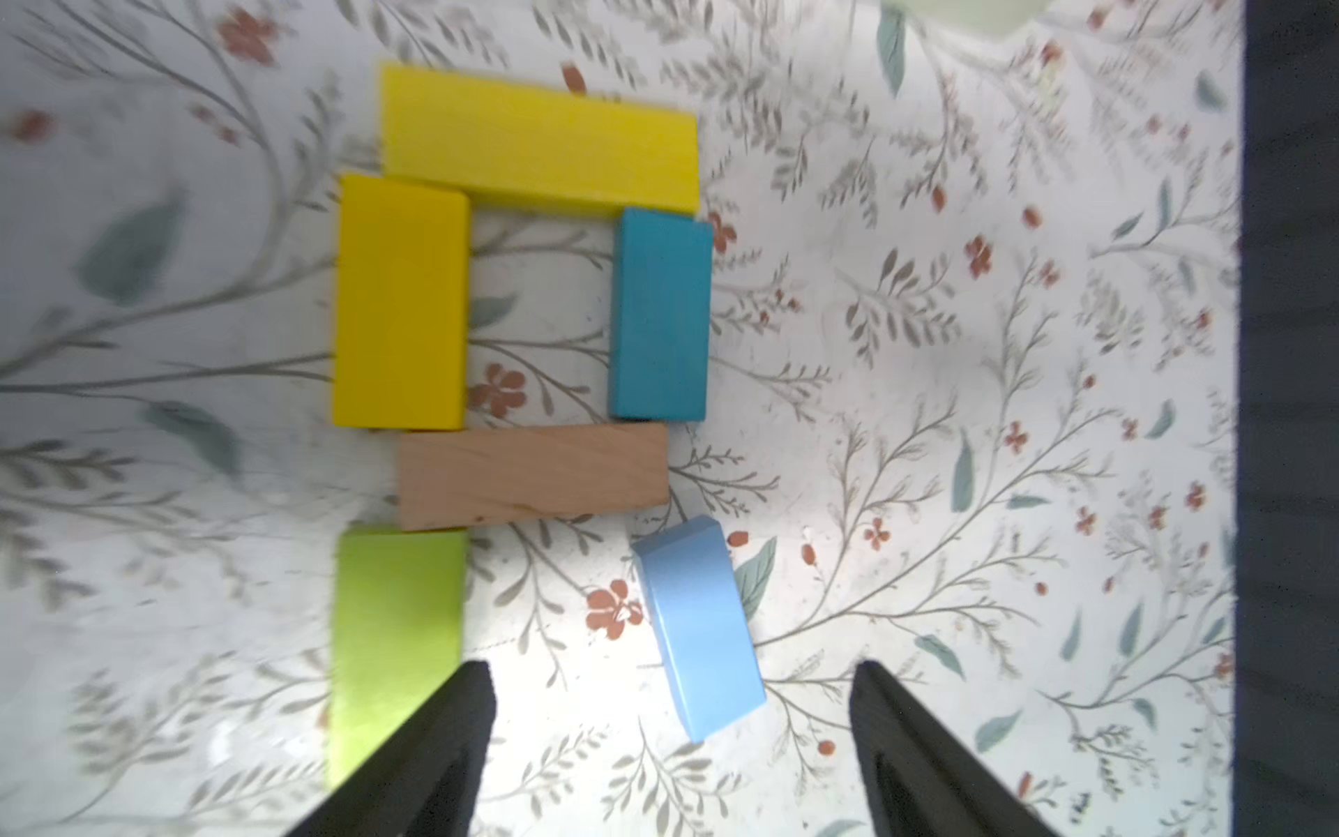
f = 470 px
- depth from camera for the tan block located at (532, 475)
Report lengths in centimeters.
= 13.3
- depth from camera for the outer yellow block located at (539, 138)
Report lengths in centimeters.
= 13.3
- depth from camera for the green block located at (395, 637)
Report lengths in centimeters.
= 12.1
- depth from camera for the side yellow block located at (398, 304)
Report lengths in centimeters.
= 12.1
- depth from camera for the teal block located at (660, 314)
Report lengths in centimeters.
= 14.5
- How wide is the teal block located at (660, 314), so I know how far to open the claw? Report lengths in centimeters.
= 3.1
